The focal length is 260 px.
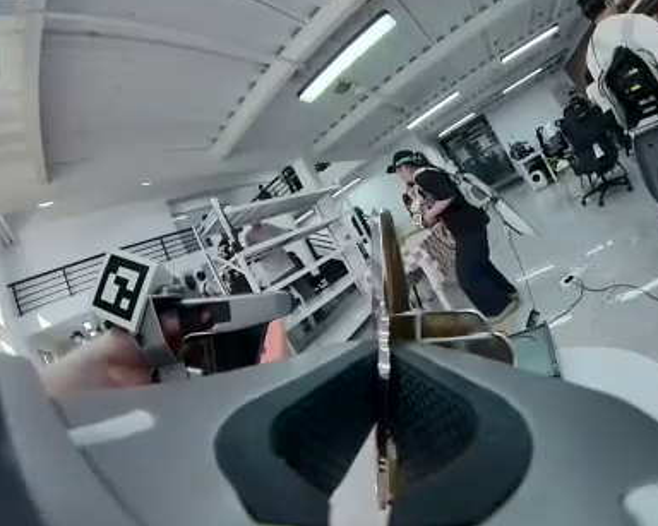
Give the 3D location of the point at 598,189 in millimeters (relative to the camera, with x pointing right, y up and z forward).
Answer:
(3130, 729, 1926)

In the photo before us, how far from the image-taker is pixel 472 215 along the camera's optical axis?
61.51 inches

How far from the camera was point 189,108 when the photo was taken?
2144 millimetres

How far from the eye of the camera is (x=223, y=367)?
0.949 ft

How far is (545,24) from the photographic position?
234.7cm

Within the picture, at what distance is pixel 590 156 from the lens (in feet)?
5.577

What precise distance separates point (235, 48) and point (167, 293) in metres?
2.351

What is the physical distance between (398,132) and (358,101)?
4.284 feet

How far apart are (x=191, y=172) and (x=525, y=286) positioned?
360.6 cm

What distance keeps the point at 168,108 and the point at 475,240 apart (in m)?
2.862

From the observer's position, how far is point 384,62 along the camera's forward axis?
265.7 cm

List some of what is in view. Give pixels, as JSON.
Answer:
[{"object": "container", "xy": [482, 338]}]

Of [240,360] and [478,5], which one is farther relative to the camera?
[478,5]

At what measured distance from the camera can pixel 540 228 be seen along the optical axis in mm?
2469

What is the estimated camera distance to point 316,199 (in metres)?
3.747

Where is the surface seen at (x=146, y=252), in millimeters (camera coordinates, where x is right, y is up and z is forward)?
(-5175, 112, 6874)

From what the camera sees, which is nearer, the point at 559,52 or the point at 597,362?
the point at 597,362

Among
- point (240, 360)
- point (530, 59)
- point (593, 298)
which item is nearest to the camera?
point (240, 360)
